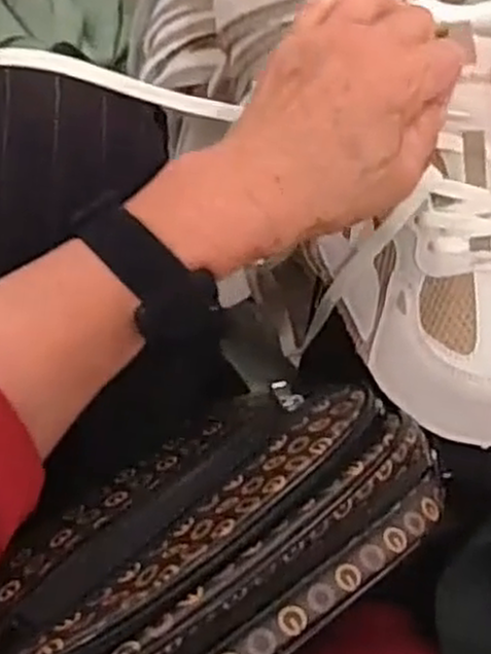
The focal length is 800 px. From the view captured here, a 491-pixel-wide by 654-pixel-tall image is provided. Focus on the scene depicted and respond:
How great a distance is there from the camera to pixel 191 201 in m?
0.312

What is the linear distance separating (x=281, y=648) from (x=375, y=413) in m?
0.125

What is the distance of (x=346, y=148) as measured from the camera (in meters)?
0.322

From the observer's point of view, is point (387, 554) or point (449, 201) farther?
point (449, 201)

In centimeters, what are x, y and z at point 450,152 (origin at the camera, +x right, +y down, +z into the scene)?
(10.1, -8.5, 38.8)

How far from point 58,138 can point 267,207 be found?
0.388ft

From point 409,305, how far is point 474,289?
3.2cm

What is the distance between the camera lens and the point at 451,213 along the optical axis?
15.14 inches

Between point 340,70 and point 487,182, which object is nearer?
point 340,70

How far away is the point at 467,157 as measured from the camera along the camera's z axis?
39.1 centimetres

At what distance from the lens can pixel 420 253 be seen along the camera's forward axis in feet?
1.267

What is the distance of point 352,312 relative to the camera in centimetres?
40.9

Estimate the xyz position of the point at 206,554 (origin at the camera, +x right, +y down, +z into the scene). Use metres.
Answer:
(-0.013, 0.082, 0.287)

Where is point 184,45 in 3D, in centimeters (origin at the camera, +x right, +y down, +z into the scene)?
(-5.0, -23.7, 68.6)

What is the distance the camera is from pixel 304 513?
0.978 ft

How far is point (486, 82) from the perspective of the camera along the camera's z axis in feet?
1.294

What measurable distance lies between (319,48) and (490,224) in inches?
4.70

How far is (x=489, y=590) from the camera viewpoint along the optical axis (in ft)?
1.203

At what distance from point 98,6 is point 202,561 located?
0.709m

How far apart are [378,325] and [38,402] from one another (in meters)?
0.168

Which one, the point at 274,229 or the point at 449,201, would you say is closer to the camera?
the point at 274,229
